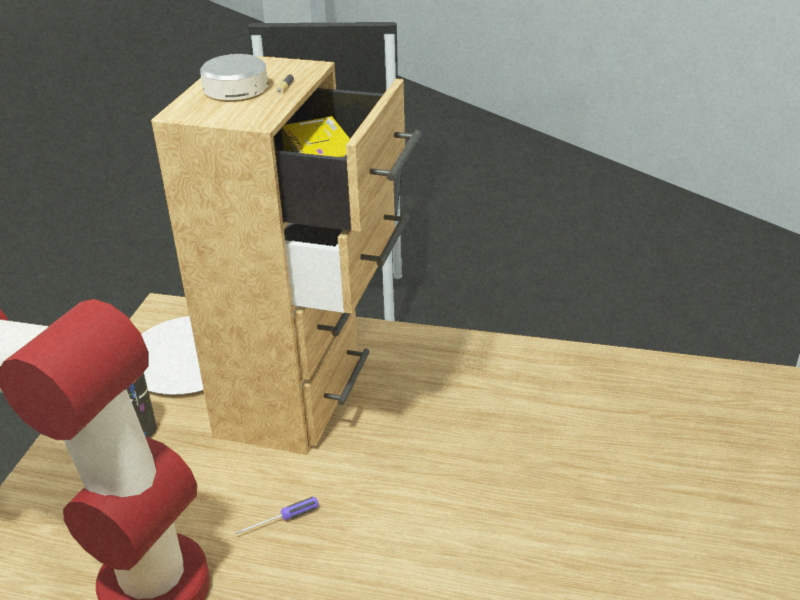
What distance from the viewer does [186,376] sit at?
158.9 cm

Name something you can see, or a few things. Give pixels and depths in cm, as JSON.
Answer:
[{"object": "screwdriver", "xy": [292, 511], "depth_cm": 131.9}]

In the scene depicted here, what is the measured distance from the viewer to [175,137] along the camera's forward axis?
1.17 meters

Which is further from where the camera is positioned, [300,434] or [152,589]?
[300,434]

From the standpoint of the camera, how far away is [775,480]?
1.36 m

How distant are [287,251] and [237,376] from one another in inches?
9.52

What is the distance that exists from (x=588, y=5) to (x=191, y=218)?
2708 mm

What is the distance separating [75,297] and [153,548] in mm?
2091

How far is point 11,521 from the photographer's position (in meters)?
1.34

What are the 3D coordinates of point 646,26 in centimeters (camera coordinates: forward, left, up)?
(339.0, -89.2, 98.9)

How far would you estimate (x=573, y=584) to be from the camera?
122.5 cm

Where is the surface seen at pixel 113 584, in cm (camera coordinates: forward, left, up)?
(120.1, 36.7, -36.5)

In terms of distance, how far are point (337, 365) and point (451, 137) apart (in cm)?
263.1

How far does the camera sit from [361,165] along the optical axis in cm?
115.1

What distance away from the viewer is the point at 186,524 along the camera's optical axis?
1.33 m

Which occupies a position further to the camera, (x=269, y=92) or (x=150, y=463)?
(x=269, y=92)

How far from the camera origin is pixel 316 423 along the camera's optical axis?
1.42 m

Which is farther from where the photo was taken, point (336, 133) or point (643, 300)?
point (643, 300)
